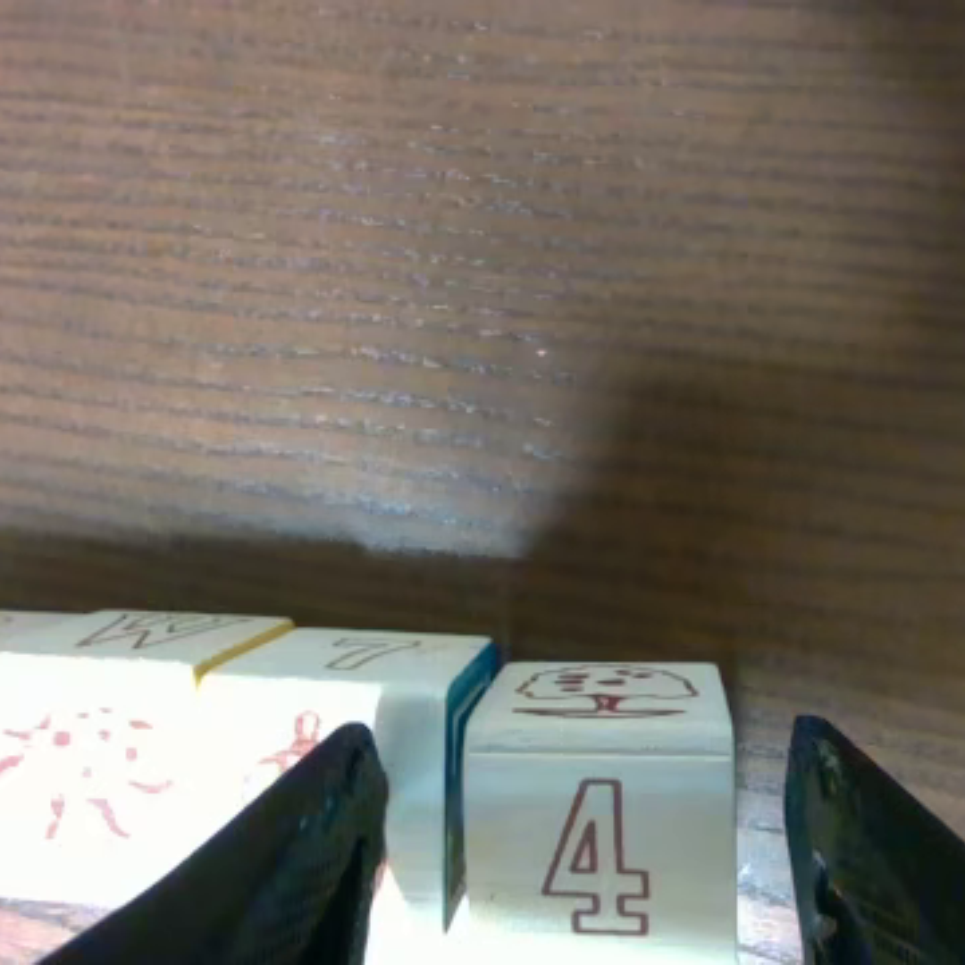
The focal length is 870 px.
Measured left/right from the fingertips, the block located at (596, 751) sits 0.3cm to the right.
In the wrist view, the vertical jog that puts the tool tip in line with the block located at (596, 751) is 0.5cm up.
